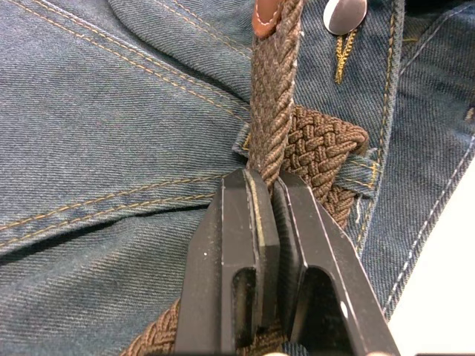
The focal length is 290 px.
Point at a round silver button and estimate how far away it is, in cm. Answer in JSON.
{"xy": [346, 12], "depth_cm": 10.8}
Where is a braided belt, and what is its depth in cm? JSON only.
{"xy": [274, 96], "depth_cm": 7.8}
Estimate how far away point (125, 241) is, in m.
0.088
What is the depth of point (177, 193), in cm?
9.9
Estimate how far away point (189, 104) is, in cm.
11.2
